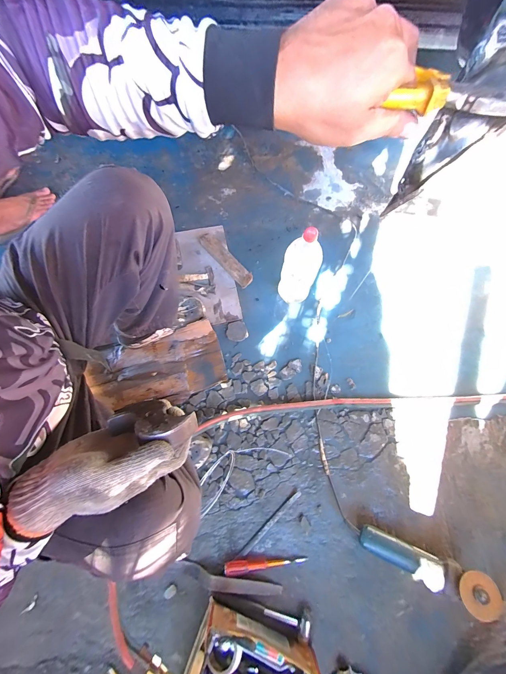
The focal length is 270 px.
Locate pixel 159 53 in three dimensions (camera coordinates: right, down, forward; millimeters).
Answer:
(-71, -214, 207)

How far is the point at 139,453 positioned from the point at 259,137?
49.82 inches

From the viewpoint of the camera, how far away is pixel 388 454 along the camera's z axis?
0.741m

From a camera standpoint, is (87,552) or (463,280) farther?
(463,280)

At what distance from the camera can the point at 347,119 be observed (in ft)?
0.718

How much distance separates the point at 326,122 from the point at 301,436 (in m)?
0.700

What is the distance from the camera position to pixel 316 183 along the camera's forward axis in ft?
3.390

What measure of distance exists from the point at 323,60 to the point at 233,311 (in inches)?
26.35

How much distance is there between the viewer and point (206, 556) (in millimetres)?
666

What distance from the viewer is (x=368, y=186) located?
3.421 feet

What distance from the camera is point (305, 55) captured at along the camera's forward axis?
20.0 centimetres

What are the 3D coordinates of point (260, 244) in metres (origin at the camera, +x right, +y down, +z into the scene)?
(0.026, -0.323, 0.951)

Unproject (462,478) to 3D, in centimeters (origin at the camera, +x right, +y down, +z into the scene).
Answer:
(56.0, 37.9, 72.9)

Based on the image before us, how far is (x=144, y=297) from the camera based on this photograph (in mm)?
546

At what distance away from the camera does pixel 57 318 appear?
44.0 centimetres

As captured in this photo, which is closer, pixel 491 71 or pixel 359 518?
pixel 491 71

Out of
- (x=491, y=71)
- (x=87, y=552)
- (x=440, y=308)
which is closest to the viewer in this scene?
(x=491, y=71)

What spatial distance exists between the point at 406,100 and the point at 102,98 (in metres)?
0.253

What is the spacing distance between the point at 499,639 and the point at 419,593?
0.176 metres

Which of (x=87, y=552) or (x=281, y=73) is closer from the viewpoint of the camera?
(x=281, y=73)

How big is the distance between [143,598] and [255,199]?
47.83 inches

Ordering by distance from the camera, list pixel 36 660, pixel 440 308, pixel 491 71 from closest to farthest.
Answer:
pixel 491 71 < pixel 36 660 < pixel 440 308

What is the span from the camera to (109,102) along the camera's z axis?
22.7 centimetres
